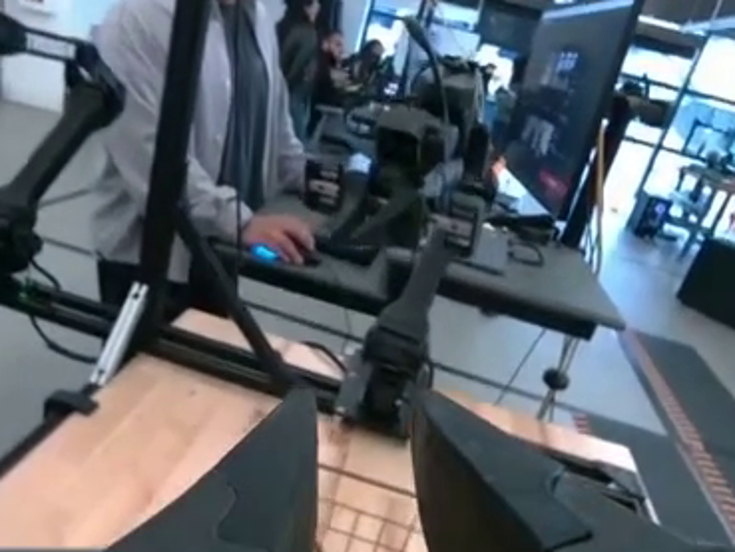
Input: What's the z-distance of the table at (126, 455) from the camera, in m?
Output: It's roughly 0.721 meters from the lens.
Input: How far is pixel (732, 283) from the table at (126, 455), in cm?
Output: ~545.4 centimeters
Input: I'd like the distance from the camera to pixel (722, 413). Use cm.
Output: Depth: 358.5 centimeters.
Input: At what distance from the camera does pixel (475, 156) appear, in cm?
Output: Somewhere near 69.0 centimeters.
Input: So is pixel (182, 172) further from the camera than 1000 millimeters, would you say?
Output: No.
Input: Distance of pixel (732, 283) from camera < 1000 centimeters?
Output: Yes.
